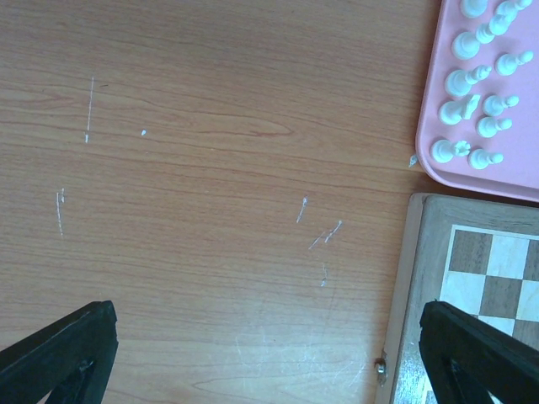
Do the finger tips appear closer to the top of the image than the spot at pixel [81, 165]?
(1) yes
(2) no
(2) no
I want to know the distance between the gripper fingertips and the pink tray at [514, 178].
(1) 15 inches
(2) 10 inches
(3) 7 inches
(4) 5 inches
(2) 10 inches
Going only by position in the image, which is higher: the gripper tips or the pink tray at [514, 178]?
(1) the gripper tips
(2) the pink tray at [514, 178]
(2) the pink tray at [514, 178]
